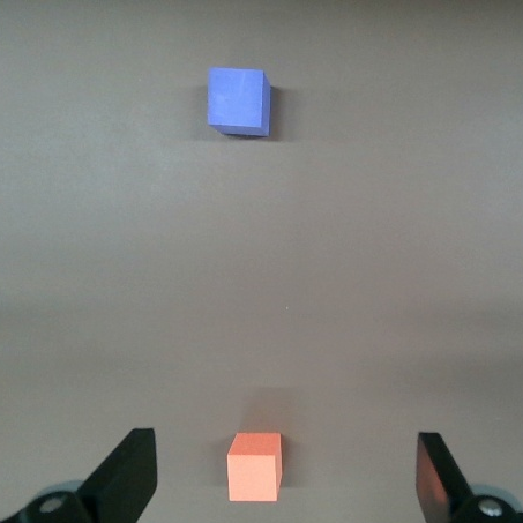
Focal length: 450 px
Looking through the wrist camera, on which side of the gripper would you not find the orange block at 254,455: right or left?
right

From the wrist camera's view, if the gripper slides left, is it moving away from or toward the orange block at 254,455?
toward

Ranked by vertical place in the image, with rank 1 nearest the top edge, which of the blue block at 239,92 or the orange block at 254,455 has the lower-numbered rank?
the blue block

